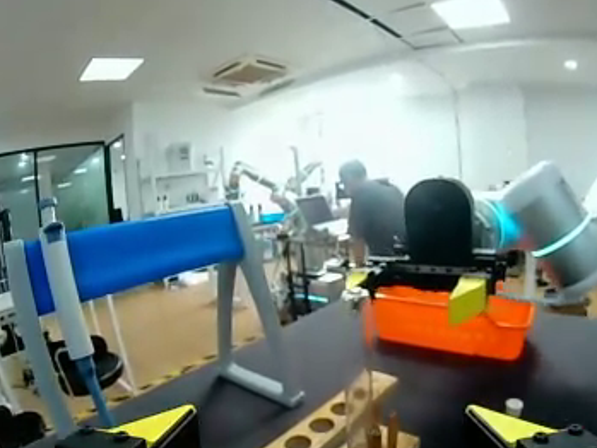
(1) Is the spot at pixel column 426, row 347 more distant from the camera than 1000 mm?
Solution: no
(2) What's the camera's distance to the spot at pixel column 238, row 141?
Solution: approx. 575.2 cm
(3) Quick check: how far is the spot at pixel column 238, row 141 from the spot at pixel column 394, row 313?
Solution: approx. 549.2 cm
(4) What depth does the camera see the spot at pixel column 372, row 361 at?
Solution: approx. 54.6 cm
